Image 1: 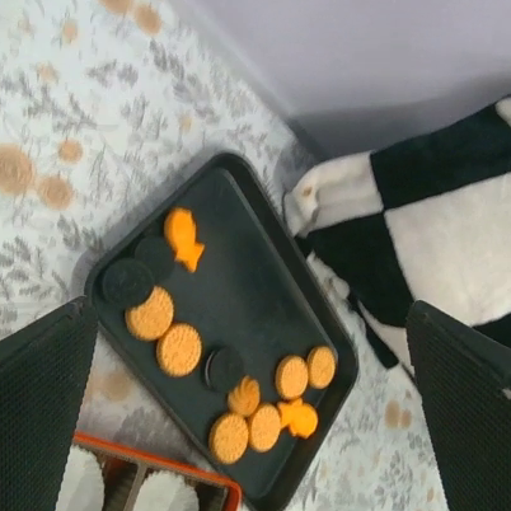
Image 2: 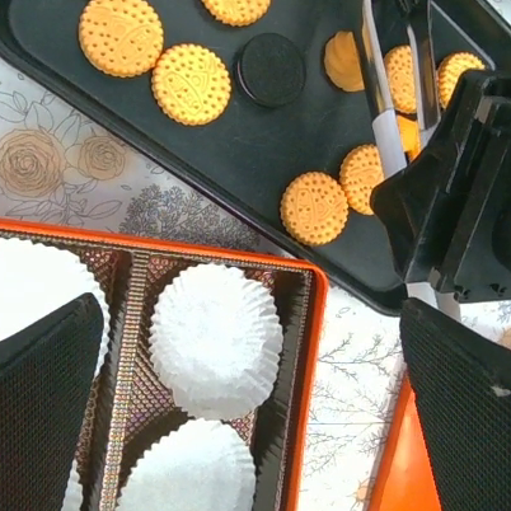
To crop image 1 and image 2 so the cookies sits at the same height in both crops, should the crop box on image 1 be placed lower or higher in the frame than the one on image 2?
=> lower
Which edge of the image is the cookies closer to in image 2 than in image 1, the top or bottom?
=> top
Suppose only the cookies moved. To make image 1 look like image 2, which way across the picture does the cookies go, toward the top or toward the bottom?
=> toward the top
